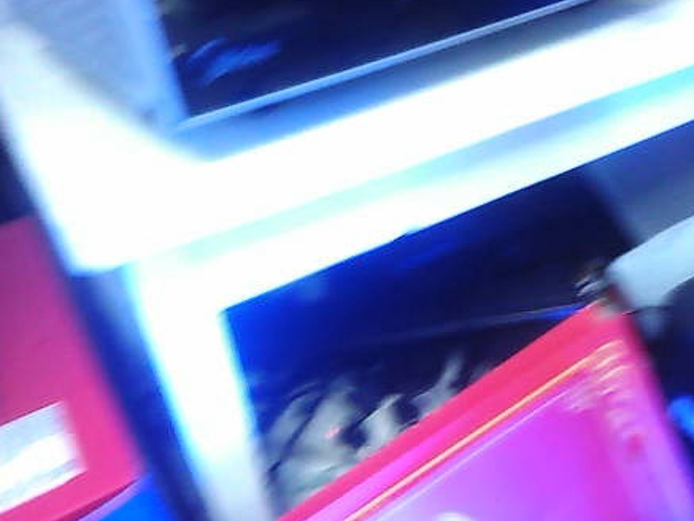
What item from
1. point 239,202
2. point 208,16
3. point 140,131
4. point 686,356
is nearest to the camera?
point 208,16

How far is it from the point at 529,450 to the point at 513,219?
1.400ft

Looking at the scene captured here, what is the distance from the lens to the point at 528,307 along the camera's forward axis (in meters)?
0.741

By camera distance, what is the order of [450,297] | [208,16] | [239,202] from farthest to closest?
[450,297] > [239,202] > [208,16]

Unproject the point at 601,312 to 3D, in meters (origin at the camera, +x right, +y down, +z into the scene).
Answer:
(0.192, 0.039, 0.533)

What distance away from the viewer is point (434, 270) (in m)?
0.830

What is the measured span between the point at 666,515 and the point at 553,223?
0.400 metres

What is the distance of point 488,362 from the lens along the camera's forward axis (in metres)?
0.756

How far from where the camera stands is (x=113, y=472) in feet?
1.388

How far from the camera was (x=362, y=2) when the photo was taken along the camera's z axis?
0.398 meters

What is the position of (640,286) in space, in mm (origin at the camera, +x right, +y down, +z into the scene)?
(280, 25, 668)

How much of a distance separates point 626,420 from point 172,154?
1.206 ft

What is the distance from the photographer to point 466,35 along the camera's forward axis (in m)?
0.453

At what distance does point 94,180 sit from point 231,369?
0.141 meters

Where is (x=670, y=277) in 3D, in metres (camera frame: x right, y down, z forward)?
(0.309, 0.016, 0.667)

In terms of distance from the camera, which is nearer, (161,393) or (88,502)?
(88,502)

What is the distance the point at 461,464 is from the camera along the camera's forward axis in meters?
0.482

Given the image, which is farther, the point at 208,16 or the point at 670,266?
the point at 670,266

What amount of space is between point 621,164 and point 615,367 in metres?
0.383

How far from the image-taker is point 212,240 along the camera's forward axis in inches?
16.24

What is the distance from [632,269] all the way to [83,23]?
1.654ft

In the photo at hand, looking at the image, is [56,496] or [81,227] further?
[56,496]

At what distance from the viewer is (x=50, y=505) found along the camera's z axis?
0.411 meters
